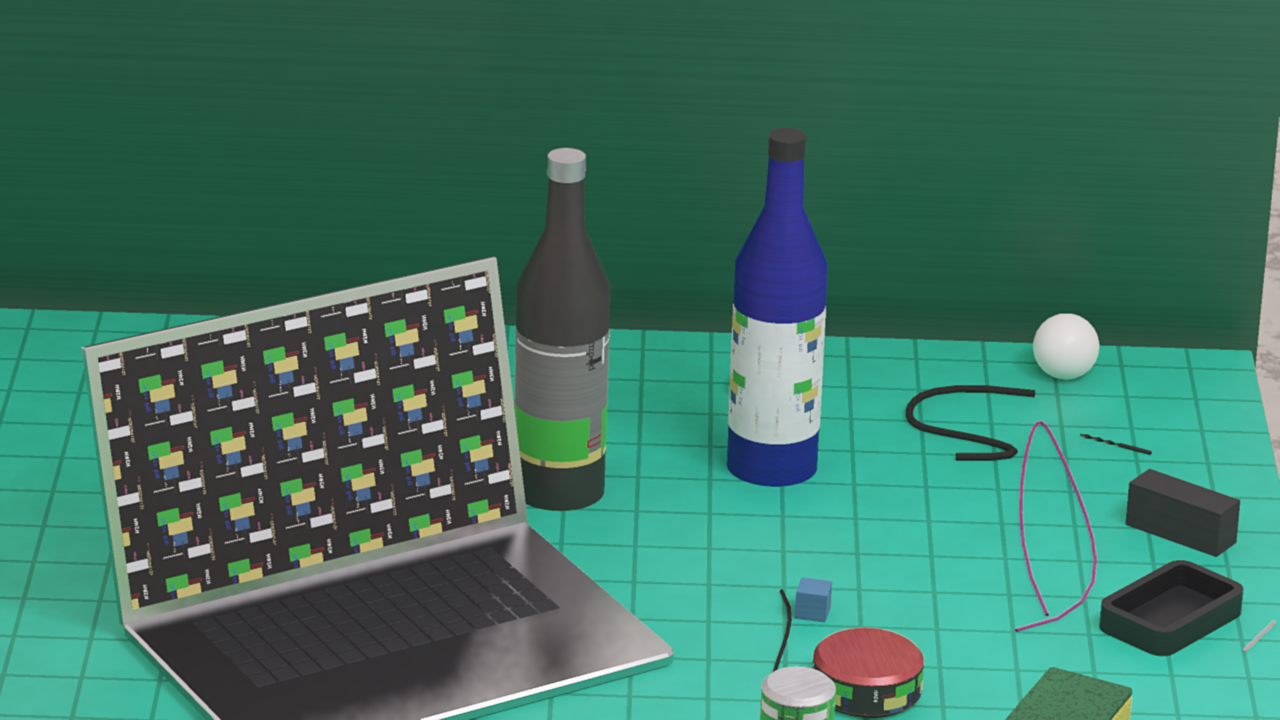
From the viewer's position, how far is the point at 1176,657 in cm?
375.7

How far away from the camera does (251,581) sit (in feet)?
12.411

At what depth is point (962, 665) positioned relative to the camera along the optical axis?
3.736 m

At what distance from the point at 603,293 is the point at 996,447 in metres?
0.401

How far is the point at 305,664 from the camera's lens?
3.682 meters

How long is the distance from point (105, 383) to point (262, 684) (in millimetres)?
263

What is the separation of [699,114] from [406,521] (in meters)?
0.549

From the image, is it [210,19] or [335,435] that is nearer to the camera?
[335,435]

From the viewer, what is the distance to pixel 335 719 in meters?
3.612

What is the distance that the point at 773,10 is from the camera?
415.6cm

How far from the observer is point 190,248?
4.266 metres

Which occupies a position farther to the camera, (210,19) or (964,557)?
(210,19)

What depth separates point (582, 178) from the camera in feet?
12.610

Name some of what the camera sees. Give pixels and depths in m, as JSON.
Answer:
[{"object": "bottle", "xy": [562, 351], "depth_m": 3.878}, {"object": "can", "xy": [871, 671], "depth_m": 3.654}]

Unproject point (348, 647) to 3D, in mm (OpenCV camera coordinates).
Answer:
(-224, 221, 3707)

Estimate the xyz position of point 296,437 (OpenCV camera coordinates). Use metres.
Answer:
(-0.270, 0.061, 3.784)

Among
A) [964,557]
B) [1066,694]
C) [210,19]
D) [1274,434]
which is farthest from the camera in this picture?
[1274,434]

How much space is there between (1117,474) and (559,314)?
510 mm
